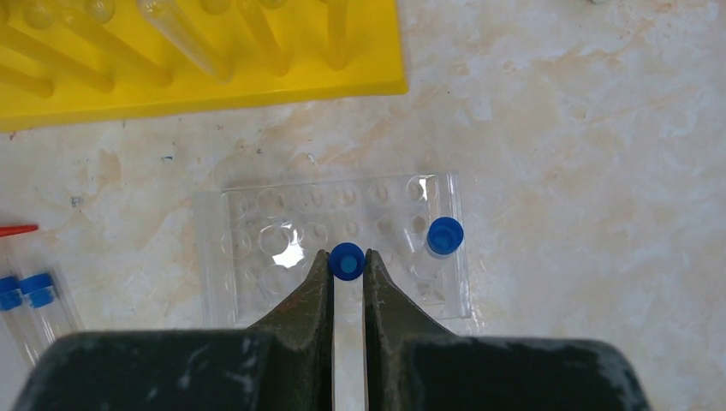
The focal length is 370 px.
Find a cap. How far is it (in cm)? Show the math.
Location: (346, 260)
Opposite edges: (347, 242), (347, 280)
Apparent size = 280 - 242 = 38 px
Physical size ~ 1.3 cm
Depth = focal length * physical size / apparent size = 370 * 1.3 / 38 = 12.7 cm
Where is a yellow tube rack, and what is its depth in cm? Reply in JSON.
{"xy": [308, 38], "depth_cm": 20.4}
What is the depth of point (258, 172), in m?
0.217
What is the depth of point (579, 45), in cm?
22.2
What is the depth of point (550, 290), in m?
0.221
